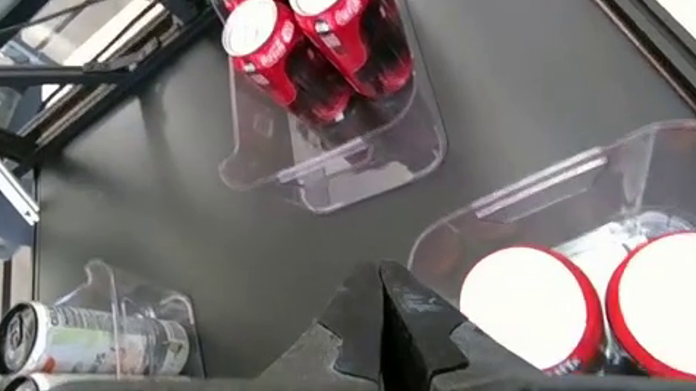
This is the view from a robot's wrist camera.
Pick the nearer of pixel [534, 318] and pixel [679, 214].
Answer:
pixel [534, 318]
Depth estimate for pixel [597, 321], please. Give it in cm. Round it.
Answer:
21
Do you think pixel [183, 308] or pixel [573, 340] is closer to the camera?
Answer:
pixel [573, 340]
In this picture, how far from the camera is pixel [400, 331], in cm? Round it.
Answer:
8
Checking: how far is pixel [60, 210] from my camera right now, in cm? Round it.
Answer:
67
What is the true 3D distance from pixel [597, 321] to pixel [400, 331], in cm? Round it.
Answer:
17
